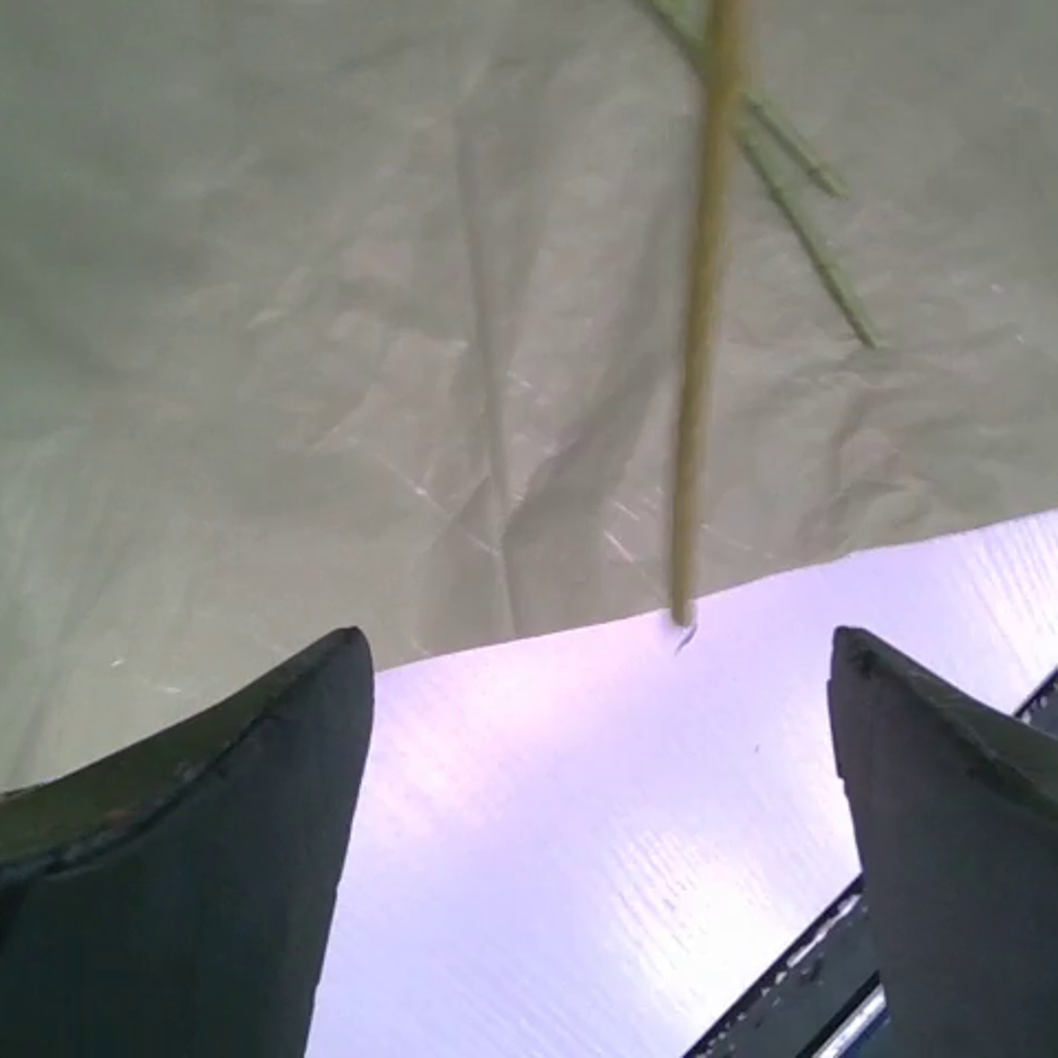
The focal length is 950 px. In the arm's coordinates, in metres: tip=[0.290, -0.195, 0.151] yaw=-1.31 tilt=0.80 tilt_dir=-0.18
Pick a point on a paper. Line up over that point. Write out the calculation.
Paper: pixel (221, 331)
Going straight down, the gripper lands at: (409, 515)
Error right in the picture ≈ -0.048 m
Error up in the picture ≈ 0.051 m
Picture right, in the arm's axes = (cos(yaw), sin(yaw)) = (cos(-1.31), sin(-1.31)) = (0.258, -0.966)
Picture up, in the arm's axes = (-sin(yaw), cos(yaw)) = (0.966, 0.258)
Move = error right × picture right + error up × picture up = -0.048 × (0.258, -0.966) + 0.051 × (0.966, 0.258) = (0.037, 0.060) m
New position = tip + move = (0.290, -0.195) + (0.037, 0.060) = (0.327, -0.135) m
Distance to move = √(0.037² + 0.060²) = 0.070 m
Lined up before the move (within 0.02 m)? 0.070 ≥ 0.02, so no
